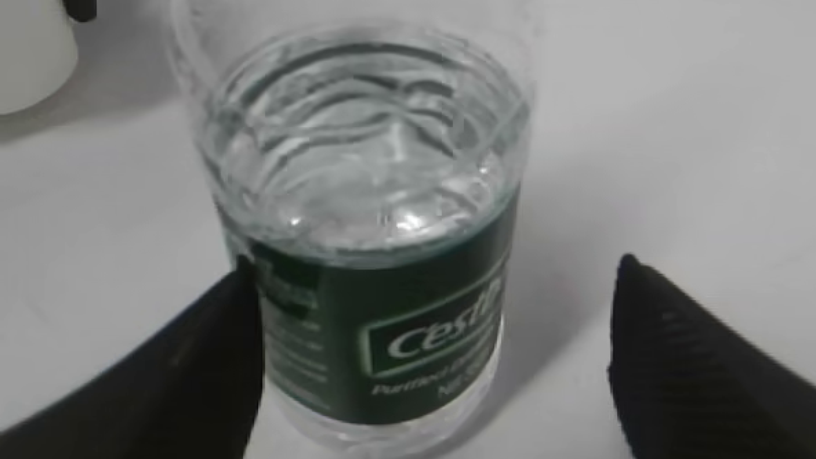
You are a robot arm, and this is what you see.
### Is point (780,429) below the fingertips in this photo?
Yes.

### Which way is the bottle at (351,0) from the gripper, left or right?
Going by the photo, left.

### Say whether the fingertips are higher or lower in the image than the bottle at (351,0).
The fingertips are lower in the image.

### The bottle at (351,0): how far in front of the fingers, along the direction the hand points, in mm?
The bottle at (351,0) is 224 millimeters ahead.

